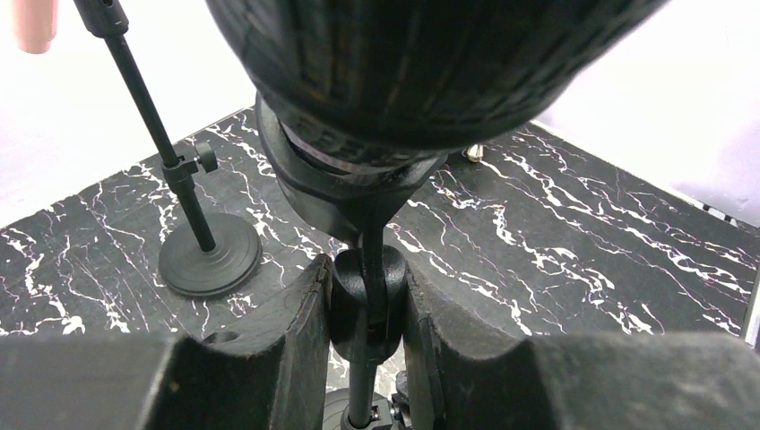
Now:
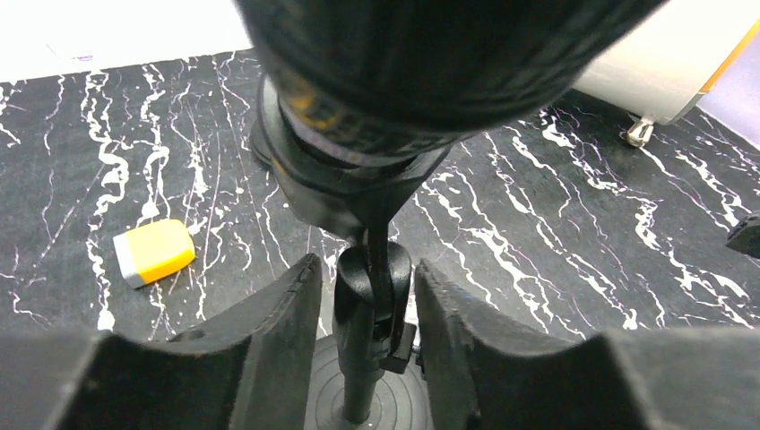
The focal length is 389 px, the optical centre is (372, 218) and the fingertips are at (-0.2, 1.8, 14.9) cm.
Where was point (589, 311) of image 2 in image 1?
[487, 315]
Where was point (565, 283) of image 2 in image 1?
[465, 299]
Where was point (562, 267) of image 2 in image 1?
[458, 287]
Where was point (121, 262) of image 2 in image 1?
out of view
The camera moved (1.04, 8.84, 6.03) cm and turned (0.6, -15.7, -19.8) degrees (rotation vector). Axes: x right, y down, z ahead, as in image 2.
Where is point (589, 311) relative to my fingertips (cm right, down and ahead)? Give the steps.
Match in image 1: (487, 315)
Lens distortion: small
With the camera's turn undone = (487, 315) rotated by (-0.6, 15.7, 19.8) degrees = (567, 388)
Shift in y = 388 − 311 = 77 px
Pixels from centre = 388 − 218 = 170 px
Depth = (focal length × move down − pixels from centre × move ahead) ÷ shift = (389 × 8.84 − 170 × 6.03) ÷ 77 = (3438.76 − 1025.1) ÷ 77 = 2413.66 ÷ 77 = 31.3 cm
Right of the camera = (x − centre x) × depth ÷ focal length = (589 − 372) × 31.3 ÷ 389 = 17.5 cm
Down from the camera = (y − centre y) × depth ÷ focal length = (311 − 218) × 31.3 ÷ 389 = 7.5 cm
From the fingertips = (right, down, depth) − fingertips = (17.5, 7.5, 31.3) − (-0.2, 1.8, 14.9) = (17.7, 5.7, 16.4) cm
Would closing now pinch that exact spot? no
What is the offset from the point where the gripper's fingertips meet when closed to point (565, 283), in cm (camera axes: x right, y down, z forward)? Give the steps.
Match in image 1: (465, 299)
Lens distortion: small
With the camera's turn undone = (465, 299) rotated by (-0.6, 15.7, 19.8) degrees = (548, 361)
Shift in y = 361 − 283 = 78 px
Pixels from centre = 361 − 218 = 143 px
Depth = (focal length × move down − pixels from centre × move ahead) ÷ shift = (389 × 8.84 − 143 × 6.03) ÷ 78 = (3438.76 − 862.29) ÷ 78 = 2576.47 ÷ 78 = 33.0 cm
Right of the camera ≈ 16.5 cm
Down from the camera ≈ 5.6 cm
From the fingertips = (right, down, depth) − fingertips = (16.5, 5.6, 33.0) − (-0.2, 1.8, 14.9) = (16.7, 3.8, 18.1) cm
Would closing now pinch that exact spot? no
